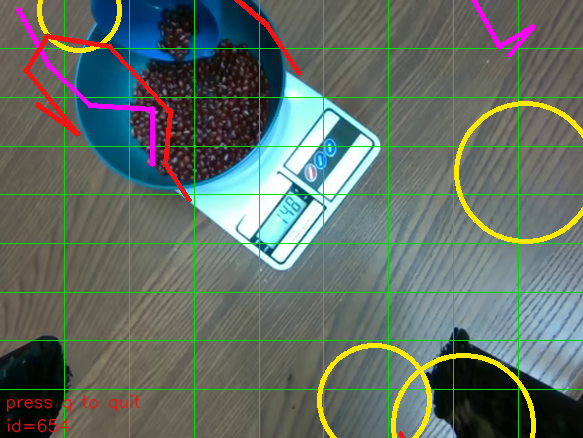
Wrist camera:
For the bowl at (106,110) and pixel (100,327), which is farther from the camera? pixel (100,327)
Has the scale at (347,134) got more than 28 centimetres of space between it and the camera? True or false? true
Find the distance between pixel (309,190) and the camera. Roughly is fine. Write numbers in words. thirty-six centimetres
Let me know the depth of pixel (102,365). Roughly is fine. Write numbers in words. thirty-eight centimetres
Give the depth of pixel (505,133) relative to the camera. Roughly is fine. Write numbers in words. thirty-seven centimetres
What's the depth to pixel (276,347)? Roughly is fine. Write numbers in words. thirty-seven centimetres
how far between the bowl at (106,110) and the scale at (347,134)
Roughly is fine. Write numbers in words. twenty-one centimetres
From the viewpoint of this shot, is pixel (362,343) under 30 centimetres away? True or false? false
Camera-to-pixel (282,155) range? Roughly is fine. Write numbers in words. thirty-six centimetres
